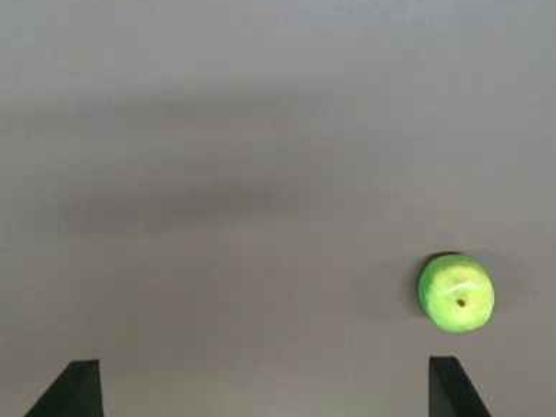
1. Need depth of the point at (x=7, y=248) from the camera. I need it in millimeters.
665 millimeters
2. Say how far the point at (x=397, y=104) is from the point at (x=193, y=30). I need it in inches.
8.9 inches
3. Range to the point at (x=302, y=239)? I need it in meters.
0.638 meters
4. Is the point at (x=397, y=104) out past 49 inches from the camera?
Nope
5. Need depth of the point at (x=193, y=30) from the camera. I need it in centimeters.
56.3 centimeters
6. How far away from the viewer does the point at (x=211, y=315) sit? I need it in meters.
0.680 meters
